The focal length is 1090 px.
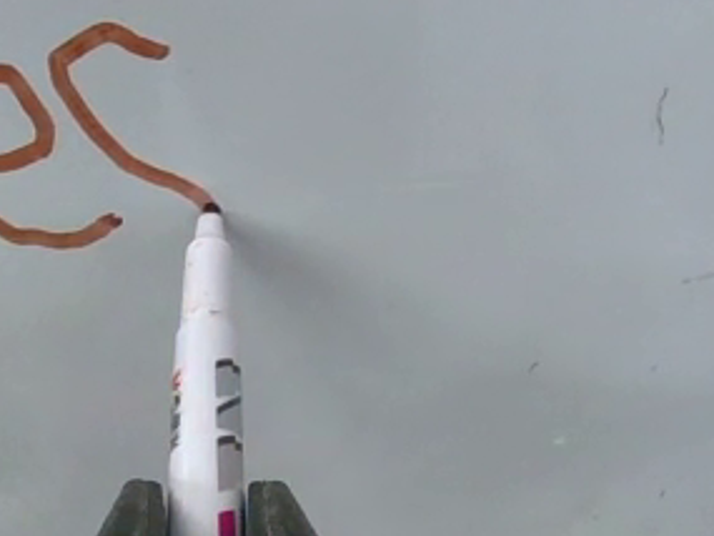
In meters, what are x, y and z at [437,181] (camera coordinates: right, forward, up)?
(0.013, 0.196, 0.015)

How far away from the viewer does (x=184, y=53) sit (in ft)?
0.573

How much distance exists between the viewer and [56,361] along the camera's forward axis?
8.06 inches

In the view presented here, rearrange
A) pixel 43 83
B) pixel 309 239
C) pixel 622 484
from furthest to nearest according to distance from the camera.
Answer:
pixel 622 484
pixel 309 239
pixel 43 83

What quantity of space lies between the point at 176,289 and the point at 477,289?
0.057 metres

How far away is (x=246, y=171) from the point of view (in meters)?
0.189

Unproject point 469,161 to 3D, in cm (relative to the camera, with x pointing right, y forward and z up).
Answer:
(1.9, 19.5, 1.8)

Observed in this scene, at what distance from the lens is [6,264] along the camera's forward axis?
0.191 meters

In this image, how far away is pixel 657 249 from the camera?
212 mm

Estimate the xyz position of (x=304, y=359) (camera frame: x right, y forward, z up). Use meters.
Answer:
(-0.011, 0.214, -0.018)

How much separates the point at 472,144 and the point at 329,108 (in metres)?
0.026

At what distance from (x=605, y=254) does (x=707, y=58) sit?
1.53 inches

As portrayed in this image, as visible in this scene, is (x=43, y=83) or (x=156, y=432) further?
(x=156, y=432)

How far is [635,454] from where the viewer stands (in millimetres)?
243

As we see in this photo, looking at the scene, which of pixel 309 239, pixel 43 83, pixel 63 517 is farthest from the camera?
pixel 63 517

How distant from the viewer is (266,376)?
21.4cm

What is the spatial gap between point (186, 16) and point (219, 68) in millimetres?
10

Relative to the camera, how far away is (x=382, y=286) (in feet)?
0.678

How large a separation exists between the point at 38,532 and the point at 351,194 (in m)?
0.104

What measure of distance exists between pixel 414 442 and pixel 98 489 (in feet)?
0.223

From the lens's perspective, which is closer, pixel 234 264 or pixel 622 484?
pixel 234 264

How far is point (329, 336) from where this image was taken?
21.2cm

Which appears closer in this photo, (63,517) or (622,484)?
(63,517)
